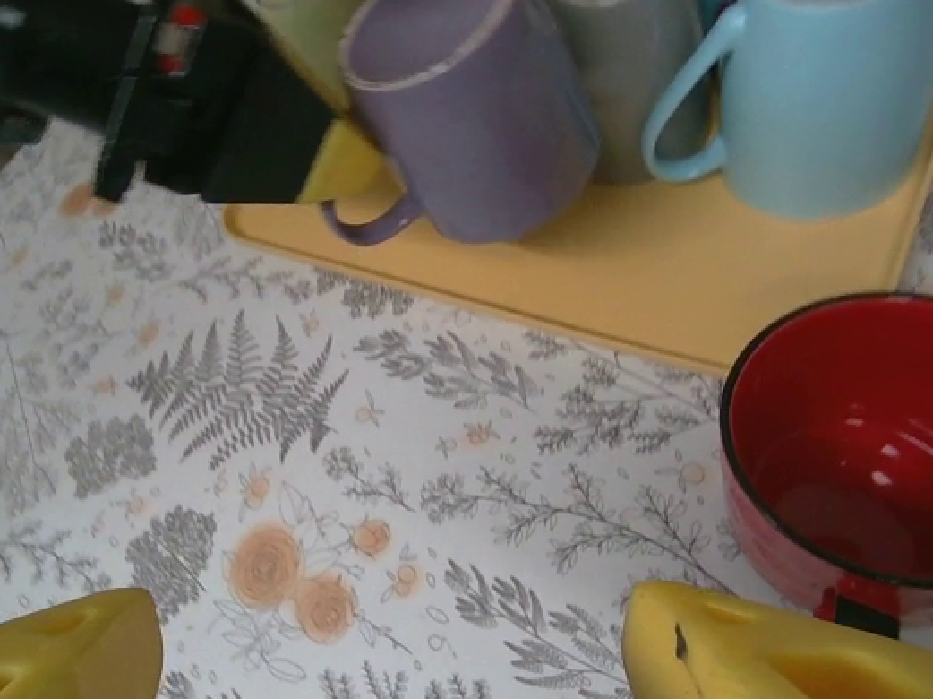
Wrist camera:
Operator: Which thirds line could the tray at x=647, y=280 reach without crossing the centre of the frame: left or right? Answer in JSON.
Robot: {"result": "right"}
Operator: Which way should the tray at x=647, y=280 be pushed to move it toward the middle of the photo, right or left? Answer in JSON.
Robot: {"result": "left"}
